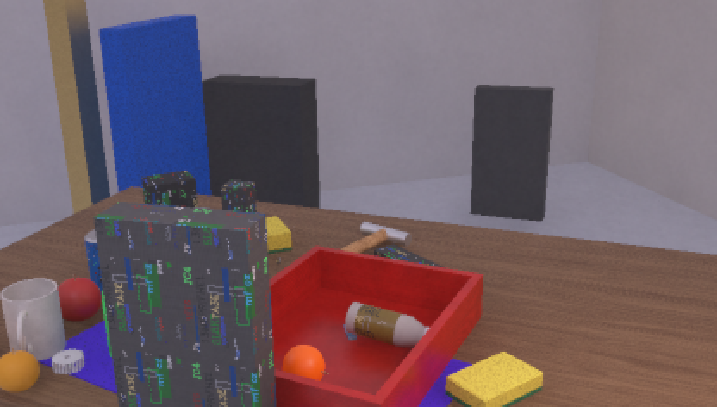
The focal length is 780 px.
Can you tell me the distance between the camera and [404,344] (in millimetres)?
1146

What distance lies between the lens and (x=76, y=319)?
4.083ft

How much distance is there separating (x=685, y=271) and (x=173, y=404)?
95.9cm

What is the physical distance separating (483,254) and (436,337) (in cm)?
48.1

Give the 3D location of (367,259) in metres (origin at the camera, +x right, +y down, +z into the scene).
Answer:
(0.015, 0.094, 1.312)

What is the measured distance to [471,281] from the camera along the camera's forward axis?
1.22 meters

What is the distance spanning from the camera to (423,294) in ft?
4.22

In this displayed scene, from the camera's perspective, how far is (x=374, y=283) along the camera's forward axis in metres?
1.32

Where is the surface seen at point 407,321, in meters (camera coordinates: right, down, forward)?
(0.071, 0.173, 1.148)

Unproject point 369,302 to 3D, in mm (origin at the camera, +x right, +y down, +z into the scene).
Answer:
(18, 167, 1314)

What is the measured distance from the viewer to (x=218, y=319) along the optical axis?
88.5 cm

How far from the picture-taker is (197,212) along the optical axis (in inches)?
35.18

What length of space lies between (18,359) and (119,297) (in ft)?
0.83

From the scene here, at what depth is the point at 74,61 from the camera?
267.8cm

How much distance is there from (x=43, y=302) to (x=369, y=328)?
1.589 feet

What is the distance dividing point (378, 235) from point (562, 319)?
16.86 inches

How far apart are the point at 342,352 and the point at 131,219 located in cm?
42.0

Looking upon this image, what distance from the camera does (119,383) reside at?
957 millimetres
